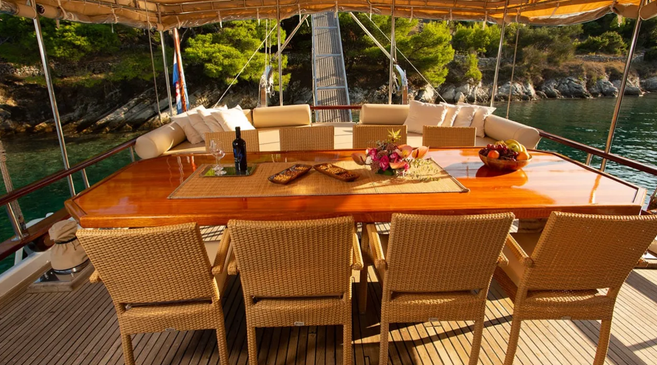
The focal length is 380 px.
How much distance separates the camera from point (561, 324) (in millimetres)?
1993

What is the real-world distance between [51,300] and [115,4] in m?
3.23

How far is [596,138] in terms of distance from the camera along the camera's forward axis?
48.3 feet

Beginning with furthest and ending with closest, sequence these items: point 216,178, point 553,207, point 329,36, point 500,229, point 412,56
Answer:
1. point 412,56
2. point 329,36
3. point 216,178
4. point 553,207
5. point 500,229

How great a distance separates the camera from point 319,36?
1540cm

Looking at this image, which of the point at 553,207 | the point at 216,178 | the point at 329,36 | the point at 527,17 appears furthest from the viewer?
the point at 329,36

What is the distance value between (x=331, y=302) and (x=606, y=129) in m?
18.6

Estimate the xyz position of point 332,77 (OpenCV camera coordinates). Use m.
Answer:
(0.11, -3.47, 12.65)

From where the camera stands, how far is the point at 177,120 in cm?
446

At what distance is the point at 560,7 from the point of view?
176 inches

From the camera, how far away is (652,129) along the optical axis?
51.4 ft

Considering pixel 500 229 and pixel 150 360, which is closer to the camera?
pixel 500 229

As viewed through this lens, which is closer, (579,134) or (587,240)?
(587,240)

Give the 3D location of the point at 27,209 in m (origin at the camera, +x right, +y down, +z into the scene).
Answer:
(-7.95, 0.71, 9.68)

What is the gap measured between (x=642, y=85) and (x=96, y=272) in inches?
1264

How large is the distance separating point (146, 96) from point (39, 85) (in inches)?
158

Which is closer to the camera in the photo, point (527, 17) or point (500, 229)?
point (500, 229)

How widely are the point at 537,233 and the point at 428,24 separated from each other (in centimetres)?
1911

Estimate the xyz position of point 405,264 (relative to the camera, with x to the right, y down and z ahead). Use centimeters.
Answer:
(29, 32, 145)

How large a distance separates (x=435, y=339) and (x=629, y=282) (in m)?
1.43

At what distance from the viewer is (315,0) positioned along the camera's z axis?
5.01 m

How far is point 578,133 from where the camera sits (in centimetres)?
1541

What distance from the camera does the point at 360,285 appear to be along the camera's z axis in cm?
205
